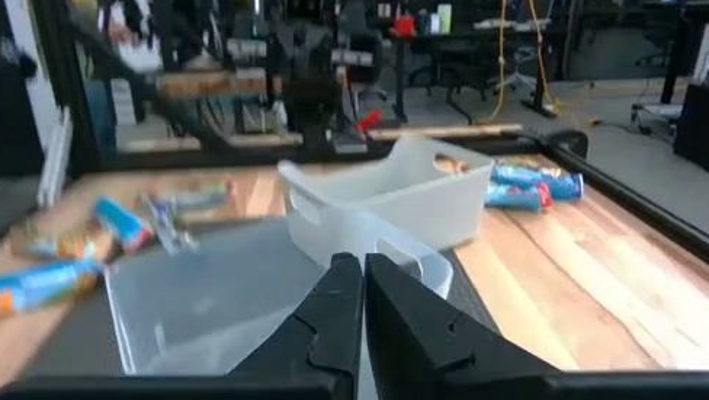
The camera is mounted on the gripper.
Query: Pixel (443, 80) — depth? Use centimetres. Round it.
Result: 482 cm
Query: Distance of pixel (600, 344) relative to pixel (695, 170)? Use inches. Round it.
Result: 132 in
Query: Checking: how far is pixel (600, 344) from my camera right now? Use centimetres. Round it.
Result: 36 cm
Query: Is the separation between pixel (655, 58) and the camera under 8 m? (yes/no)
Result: yes
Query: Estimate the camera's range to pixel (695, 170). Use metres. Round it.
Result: 3.07 m
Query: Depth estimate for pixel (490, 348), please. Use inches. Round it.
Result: 3 in
